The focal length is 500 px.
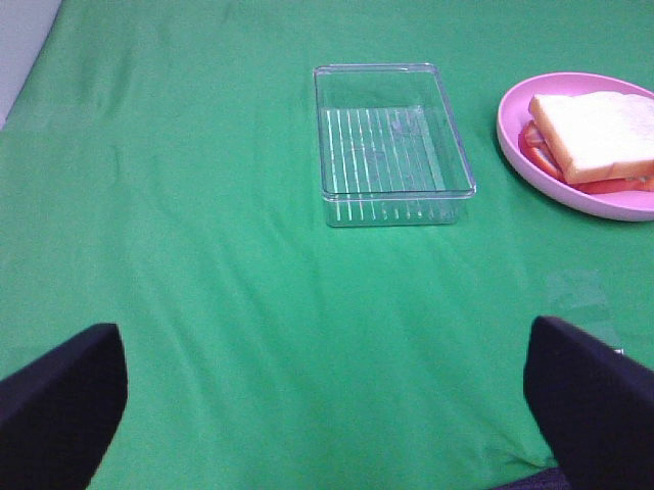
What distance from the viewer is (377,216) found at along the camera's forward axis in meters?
0.46

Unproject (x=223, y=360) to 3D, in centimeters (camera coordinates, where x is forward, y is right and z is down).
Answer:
(37.6, -7.6, 10.3)

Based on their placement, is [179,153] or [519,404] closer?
[519,404]

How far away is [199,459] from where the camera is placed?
333 mm

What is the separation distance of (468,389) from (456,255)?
0.12m

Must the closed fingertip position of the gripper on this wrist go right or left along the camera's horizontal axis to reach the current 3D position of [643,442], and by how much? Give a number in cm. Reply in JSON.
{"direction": "right", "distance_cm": 5.1}

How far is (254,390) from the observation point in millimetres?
363

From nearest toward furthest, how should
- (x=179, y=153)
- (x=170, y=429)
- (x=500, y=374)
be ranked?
1. (x=170, y=429)
2. (x=500, y=374)
3. (x=179, y=153)

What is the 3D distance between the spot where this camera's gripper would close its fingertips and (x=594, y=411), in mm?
57

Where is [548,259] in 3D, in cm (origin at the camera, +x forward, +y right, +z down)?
(44.7, 19.6, 3.3)

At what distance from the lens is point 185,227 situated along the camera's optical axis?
0.46m

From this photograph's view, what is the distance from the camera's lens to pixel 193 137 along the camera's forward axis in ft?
1.75

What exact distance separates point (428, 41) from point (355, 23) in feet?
0.34

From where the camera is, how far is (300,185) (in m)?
0.49

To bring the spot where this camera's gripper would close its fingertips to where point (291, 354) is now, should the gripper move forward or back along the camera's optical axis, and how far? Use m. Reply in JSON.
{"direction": "forward", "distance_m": 0.260}

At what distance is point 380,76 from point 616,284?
307 mm

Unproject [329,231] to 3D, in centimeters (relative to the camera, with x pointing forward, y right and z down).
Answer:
(45.8, 0.4, 0.8)

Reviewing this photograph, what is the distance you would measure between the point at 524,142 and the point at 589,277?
152mm

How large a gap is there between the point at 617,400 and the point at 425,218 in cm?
38.4

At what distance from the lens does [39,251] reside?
0.43m

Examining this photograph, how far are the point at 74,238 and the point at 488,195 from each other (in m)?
0.39

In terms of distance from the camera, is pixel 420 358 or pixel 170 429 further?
pixel 420 358

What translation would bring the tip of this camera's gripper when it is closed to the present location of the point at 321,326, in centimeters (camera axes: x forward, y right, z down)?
(27.6, -0.3, 5.0)

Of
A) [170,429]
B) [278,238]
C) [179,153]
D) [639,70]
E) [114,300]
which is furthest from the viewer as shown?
[639,70]

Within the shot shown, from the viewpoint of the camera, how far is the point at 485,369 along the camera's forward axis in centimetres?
37.9

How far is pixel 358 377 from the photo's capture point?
0.37m
